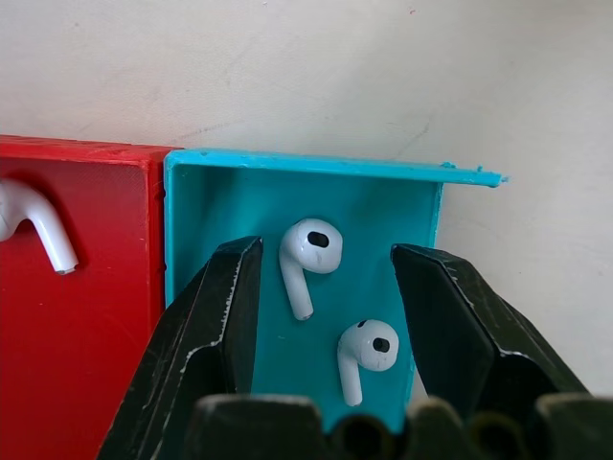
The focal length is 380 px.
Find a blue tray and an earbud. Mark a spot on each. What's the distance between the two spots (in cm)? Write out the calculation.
Blue tray: at (226, 195), depth ≈ 10.6 cm
Earbud: at (311, 244), depth ≈ 10.0 cm
Gap across the image ≈ 2.7 cm
Depth gap = 10.6 − 10.0 = 0.6 cm
Distance = √(gap across the image² + depth gap²) = √(2.7² + 0.6²) = 2.8 cm
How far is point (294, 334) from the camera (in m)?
0.11
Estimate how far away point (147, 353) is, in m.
0.06
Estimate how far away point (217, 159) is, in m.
0.07
